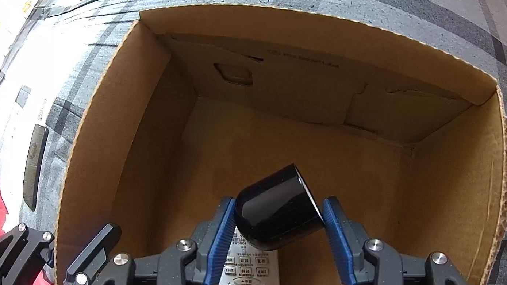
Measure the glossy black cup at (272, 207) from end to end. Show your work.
True size ~ 3.4 cm
Endpoints: (259, 181), (290, 242)
Apparent size = sqrt((290 - 259)**2 + (242 - 181)**2) = 68 px
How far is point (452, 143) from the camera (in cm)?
11.3
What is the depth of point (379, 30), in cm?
8.1
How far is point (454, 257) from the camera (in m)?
0.077
